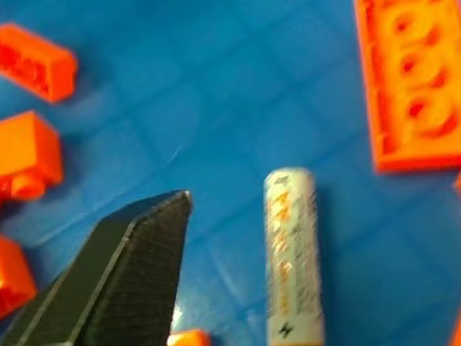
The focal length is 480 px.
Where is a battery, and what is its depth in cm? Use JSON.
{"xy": [292, 261], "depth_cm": 12.6}
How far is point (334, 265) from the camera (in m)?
0.132
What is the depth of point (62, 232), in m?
0.147
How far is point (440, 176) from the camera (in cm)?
13.8
